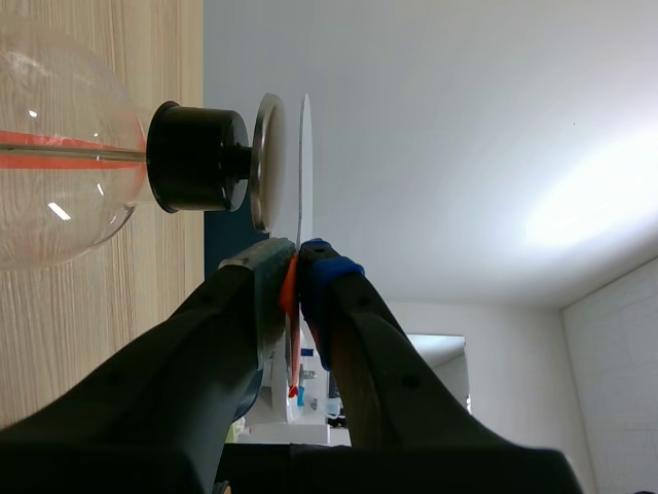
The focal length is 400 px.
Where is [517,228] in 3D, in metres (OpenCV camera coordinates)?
(0.802, -0.068, 1.765)

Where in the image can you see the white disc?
(303, 166)

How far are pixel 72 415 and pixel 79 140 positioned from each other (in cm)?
9.9

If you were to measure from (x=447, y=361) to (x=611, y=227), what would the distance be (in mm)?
1282

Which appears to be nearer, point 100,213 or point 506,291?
point 100,213

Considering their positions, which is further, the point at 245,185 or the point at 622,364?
the point at 622,364

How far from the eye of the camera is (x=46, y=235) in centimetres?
13.1

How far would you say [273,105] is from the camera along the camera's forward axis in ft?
0.44

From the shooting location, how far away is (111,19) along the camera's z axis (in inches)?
11.80

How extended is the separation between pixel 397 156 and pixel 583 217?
87.8 centimetres

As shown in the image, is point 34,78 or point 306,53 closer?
point 34,78

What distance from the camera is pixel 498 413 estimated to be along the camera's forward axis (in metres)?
2.34

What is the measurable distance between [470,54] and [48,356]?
108.3 cm

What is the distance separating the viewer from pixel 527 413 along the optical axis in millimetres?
2333

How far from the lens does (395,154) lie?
137.6 centimetres

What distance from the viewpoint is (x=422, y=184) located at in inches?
59.73

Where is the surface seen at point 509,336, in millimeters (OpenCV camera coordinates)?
(1095, 575, 2521)

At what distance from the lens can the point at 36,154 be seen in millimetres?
119
